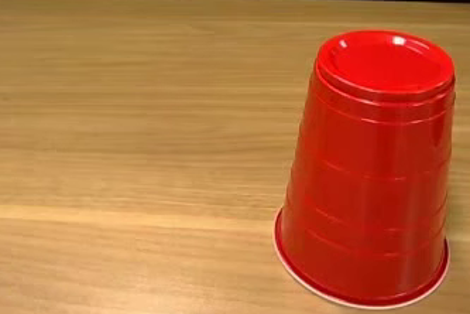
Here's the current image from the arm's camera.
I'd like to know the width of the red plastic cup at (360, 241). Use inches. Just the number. 2.8
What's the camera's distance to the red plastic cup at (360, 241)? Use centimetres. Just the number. 25.7
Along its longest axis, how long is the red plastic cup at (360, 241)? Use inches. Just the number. 5.3
